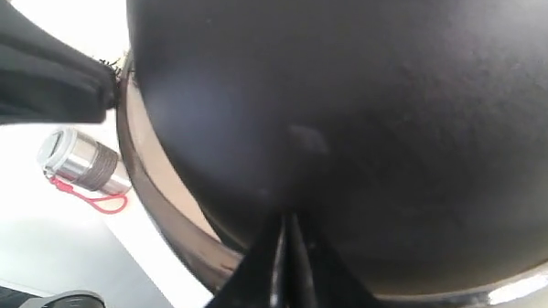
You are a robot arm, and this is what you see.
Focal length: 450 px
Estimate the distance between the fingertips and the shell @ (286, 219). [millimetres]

13 millimetres

